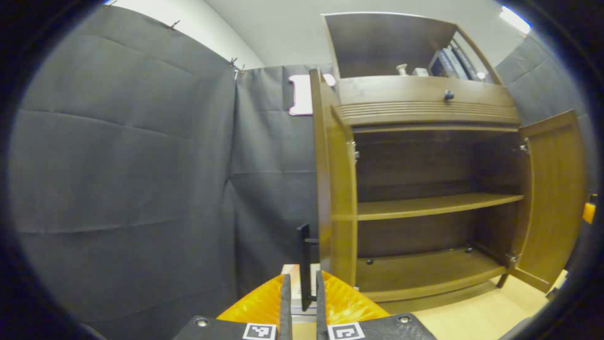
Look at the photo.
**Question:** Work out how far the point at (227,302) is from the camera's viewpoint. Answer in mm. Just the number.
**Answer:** 755

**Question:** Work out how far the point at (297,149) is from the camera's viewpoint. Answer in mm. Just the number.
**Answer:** 1171

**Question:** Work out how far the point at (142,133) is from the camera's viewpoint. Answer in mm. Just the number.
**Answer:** 626

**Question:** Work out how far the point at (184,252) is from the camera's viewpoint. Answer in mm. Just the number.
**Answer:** 676

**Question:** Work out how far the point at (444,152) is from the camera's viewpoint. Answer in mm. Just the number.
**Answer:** 701

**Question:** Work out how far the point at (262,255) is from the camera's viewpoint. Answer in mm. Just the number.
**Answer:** 1030

